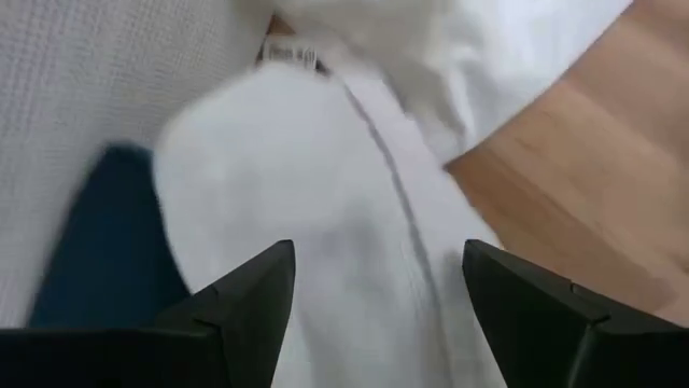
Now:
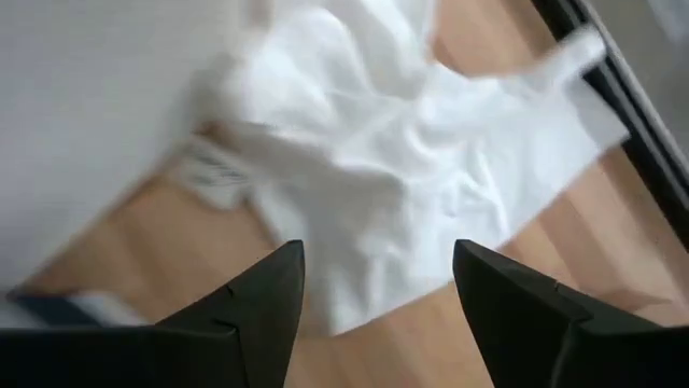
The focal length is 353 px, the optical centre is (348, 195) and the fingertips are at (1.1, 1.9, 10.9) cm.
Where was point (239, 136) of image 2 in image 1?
[293, 17]
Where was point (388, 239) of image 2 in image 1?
[453, 42]
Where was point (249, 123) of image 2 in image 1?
out of view
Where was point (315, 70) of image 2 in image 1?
out of view
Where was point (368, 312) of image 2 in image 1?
[465, 135]
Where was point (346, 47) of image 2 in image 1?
out of view
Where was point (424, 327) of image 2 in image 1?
[542, 138]
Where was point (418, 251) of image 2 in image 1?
[496, 40]
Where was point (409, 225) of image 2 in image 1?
[473, 17]
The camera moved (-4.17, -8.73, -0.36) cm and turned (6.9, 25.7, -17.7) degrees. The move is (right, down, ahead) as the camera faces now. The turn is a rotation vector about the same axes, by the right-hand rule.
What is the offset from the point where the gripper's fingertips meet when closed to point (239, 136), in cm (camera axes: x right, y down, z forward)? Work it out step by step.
Same point in image 1: (293, 17)
Lens distortion: small
Without the rotation = (293, 17) rotated by (-6.9, -25.7, 17.7) degrees = (179, 11)
Parallax in y = 11 - 136 = -125 px
Pixels from centre = 11 - 195 = -184 px
Depth = (focal length · move down - pixels from centre · move ahead) / parallax = (353 · (-8.73) - (-184) · (-0.36)) / (-125) = (-3081.69 - 66.24) / (-125) = -3147.93 / (-125) = 25.2 cm
Right of the camera = (x - centre x) · depth / focal length = (239 - 348) · 25.2 / 353 = -7.8 cm
Down from the camera = (y - centre y) · depth / focal length = (136 - 195) · 25.2 / 353 = -4.2 cm
From the fingertips = (right, down, depth) - fingertips = (-7.8, -4.2, 25.2) - (1.1, 1.9, 10.9) = (-8.9, -6.1, 14.3) cm
Between the fingers? no
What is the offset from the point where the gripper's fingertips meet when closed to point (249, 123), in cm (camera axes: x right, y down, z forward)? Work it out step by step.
Same point in image 1: out of view, so can't triangulate
Estimated depth ≈ 24.5 cm
Right of the camera = (x - centre x) · depth / focal length = (249 - 348) · 24.5 / 353 = -6.9 cm
Down from the camera = (y - centre y) · depth / focal length = (123 - 195) · 24.5 / 353 = -5.0 cm
From the fingertips = (right, down, depth) - fingertips = (-6.9, -5.0, 24.5) - (1.1, 1.9, 10.9) = (-8.0, -6.9, 13.6) cm
Between the fingers? no
